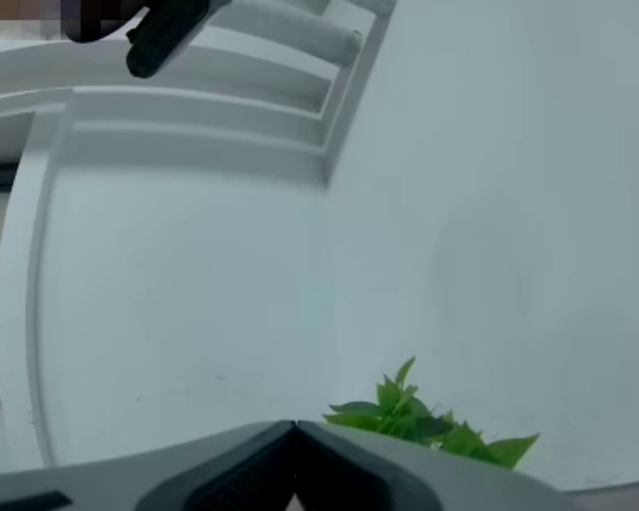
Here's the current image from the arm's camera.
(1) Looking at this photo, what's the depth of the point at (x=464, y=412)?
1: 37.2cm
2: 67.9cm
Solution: 1
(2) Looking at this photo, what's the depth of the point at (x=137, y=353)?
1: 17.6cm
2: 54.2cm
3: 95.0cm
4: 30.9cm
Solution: 2
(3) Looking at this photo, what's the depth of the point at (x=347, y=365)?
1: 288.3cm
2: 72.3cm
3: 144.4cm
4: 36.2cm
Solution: 2
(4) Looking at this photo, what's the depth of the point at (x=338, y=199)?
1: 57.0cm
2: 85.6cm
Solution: 2
